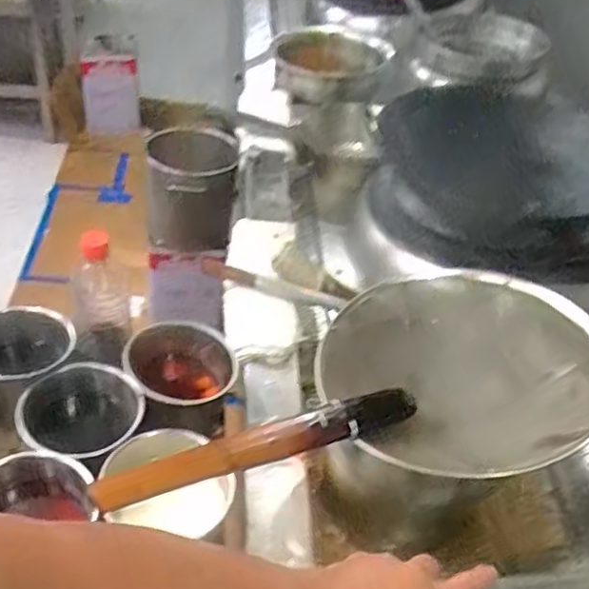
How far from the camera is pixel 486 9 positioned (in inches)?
79.63

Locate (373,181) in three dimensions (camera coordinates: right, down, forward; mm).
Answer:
(144, -210, 1312)

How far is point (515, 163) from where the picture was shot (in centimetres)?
120.5

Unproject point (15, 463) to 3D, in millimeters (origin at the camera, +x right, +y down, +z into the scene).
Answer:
(-333, 202, 737)

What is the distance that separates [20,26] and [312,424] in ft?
8.118

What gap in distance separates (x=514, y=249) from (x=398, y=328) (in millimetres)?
404

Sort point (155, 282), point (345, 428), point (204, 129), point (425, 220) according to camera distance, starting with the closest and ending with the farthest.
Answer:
point (345, 428) < point (425, 220) < point (204, 129) < point (155, 282)

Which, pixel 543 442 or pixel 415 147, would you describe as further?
pixel 415 147

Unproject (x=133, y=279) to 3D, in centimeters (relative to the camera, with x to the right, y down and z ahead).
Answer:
(-52.8, -4.9, 212.0)

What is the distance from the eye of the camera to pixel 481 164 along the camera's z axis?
3.991ft

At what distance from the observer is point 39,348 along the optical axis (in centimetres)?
92.5

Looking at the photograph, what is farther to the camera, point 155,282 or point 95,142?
point 95,142

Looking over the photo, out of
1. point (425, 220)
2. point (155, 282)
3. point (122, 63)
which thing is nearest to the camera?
point (425, 220)

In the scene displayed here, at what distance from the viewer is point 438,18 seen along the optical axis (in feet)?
6.334

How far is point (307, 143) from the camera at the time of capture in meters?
1.476

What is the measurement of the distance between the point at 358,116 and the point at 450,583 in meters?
1.094

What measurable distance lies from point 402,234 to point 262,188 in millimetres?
286

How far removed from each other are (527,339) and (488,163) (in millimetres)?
514

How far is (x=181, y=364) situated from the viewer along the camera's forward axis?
0.934 meters

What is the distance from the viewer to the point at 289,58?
1672 millimetres

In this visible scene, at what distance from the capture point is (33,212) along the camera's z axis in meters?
2.208

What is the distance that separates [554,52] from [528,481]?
119.0 centimetres
